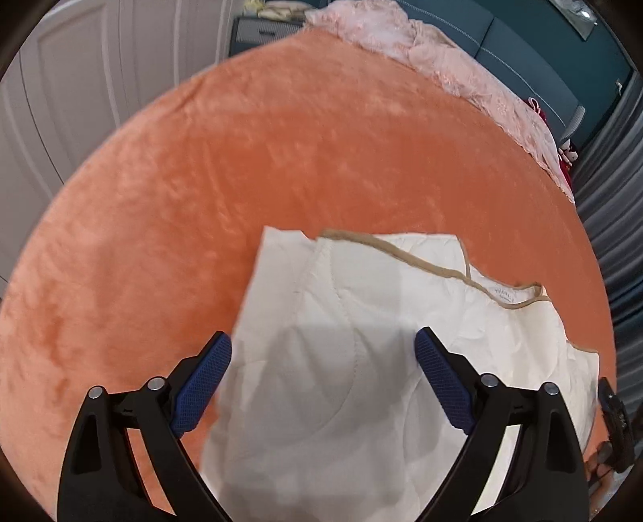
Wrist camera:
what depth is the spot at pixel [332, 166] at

10.4 inches

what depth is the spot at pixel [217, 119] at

9.8 inches

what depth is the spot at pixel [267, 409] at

4.4 inches

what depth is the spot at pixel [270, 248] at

7.0 inches

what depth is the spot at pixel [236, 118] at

10.2 inches

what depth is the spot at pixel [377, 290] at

6.1 inches

